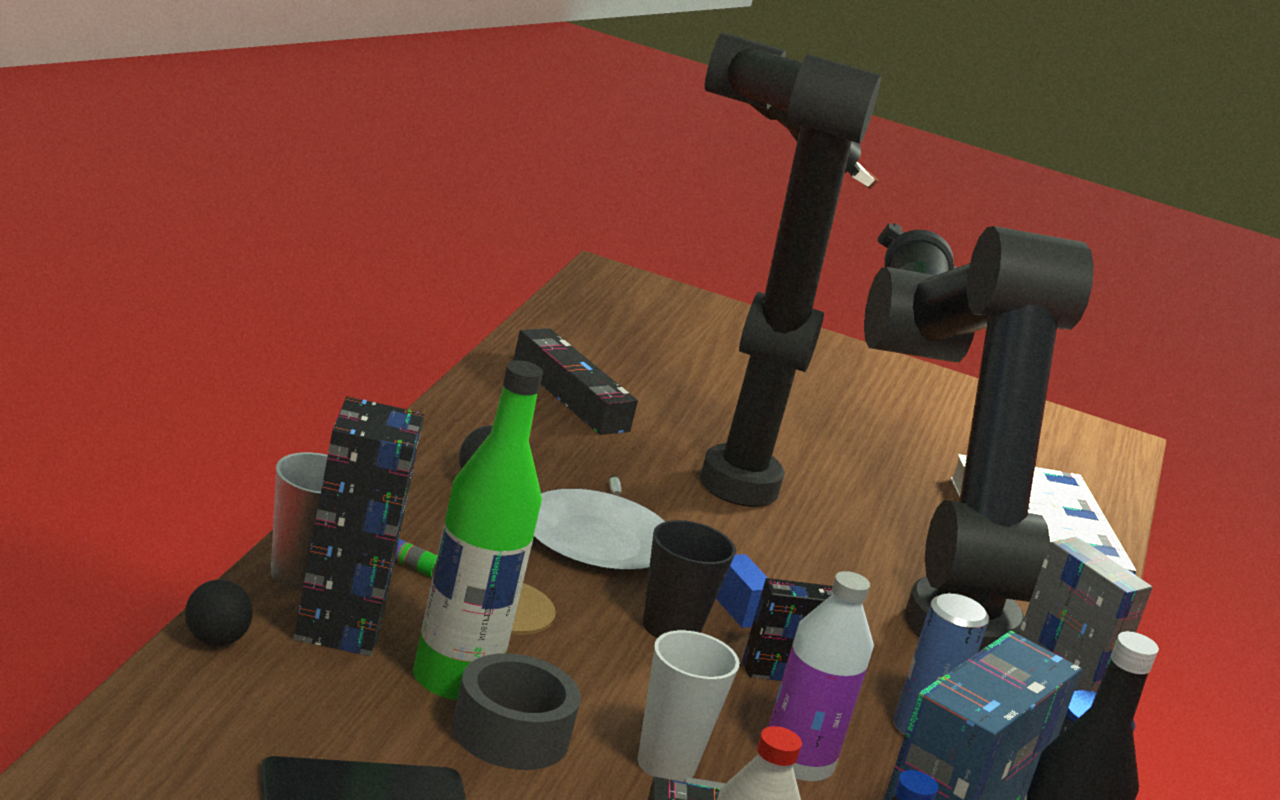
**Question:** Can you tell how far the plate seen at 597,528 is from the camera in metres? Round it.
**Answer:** 2.2 meters.

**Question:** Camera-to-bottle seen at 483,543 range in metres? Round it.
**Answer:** 1.8 meters.

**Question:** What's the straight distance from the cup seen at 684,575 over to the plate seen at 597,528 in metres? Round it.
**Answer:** 0.2 meters.

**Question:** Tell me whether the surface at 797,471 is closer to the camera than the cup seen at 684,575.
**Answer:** No.

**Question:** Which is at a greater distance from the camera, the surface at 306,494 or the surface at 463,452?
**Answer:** The surface at 463,452.

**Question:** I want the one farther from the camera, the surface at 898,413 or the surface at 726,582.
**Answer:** The surface at 898,413.

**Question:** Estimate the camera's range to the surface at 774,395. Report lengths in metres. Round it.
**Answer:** 2.3 meters.

